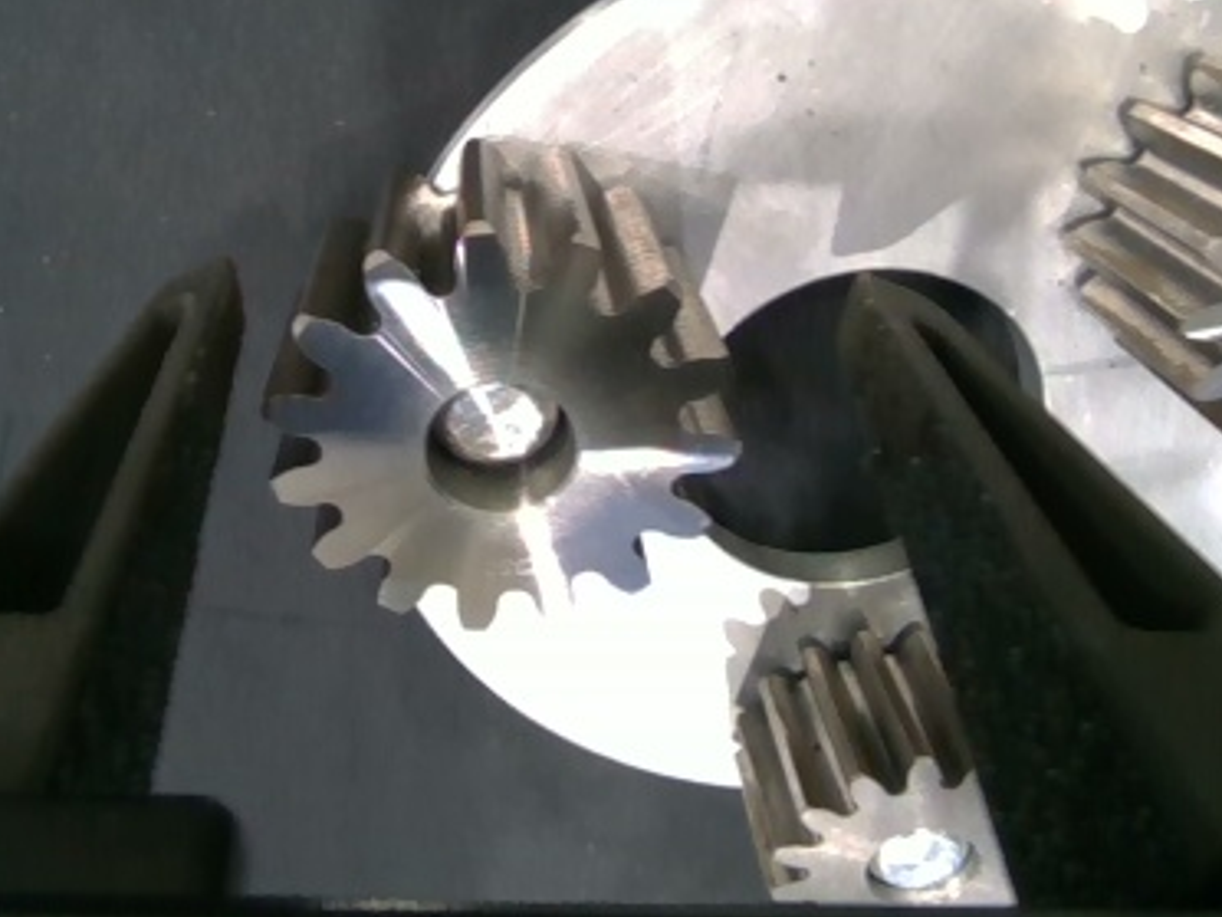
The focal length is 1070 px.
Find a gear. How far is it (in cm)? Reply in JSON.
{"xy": [507, 422], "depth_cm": 12.1}
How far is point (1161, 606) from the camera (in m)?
0.082
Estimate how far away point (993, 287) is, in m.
0.139
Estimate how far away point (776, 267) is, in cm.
13.9
